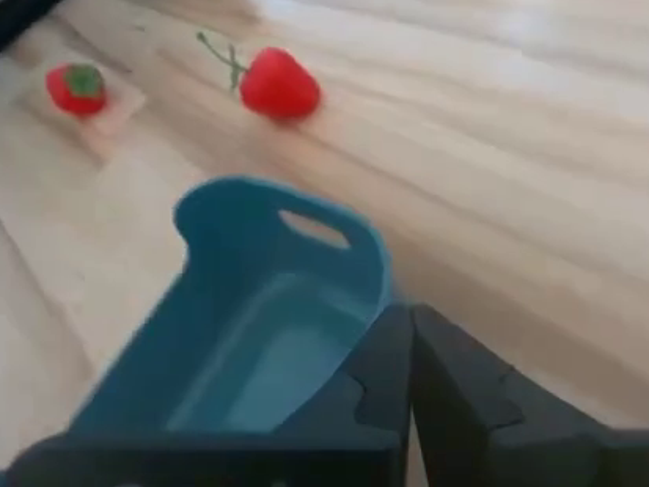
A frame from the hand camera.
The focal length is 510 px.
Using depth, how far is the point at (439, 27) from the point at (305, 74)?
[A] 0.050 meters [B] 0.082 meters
B
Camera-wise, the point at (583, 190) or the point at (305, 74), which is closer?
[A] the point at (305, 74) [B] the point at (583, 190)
B
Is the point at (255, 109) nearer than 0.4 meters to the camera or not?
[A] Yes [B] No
A
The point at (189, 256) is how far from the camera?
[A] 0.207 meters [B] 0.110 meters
A
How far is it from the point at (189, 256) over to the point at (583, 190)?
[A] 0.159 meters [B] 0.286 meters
A
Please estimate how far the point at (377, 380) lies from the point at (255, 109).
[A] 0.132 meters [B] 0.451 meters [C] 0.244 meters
C
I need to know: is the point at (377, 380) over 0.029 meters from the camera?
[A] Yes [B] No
A
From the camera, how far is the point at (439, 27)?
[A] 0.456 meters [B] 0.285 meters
B
